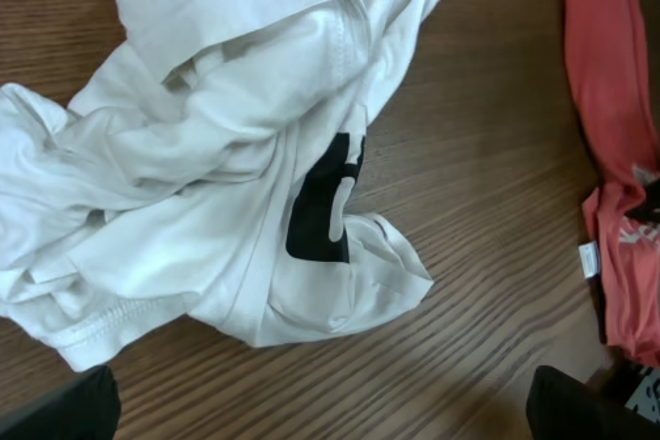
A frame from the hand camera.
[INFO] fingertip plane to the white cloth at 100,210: 92 mm
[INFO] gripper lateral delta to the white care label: right by 263 mm
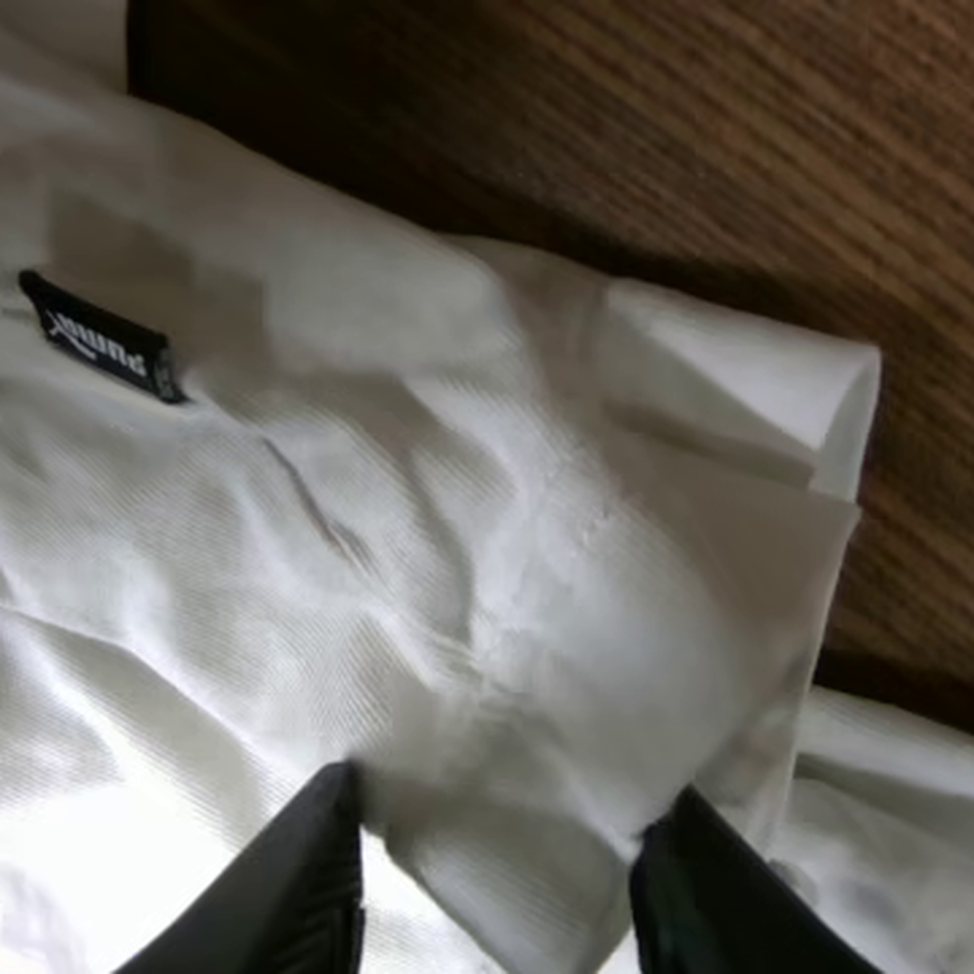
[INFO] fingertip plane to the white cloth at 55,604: 19 mm
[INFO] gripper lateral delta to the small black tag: left by 42 mm
